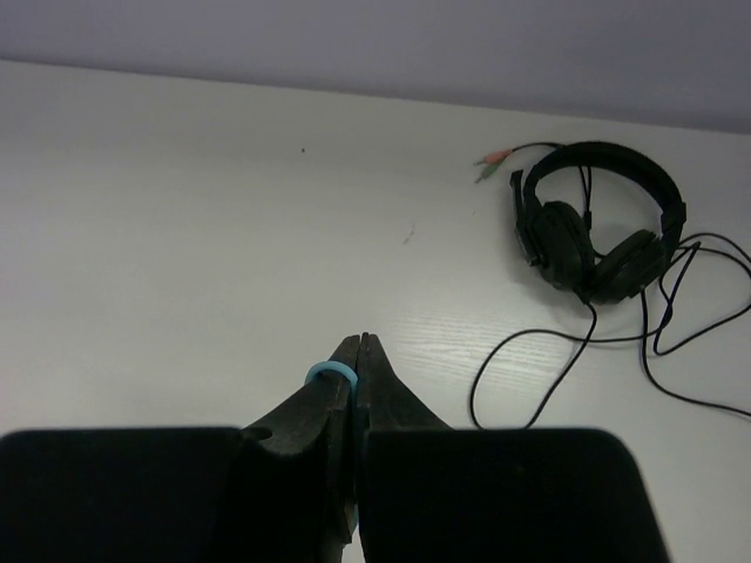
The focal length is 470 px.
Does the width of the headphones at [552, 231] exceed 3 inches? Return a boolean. true
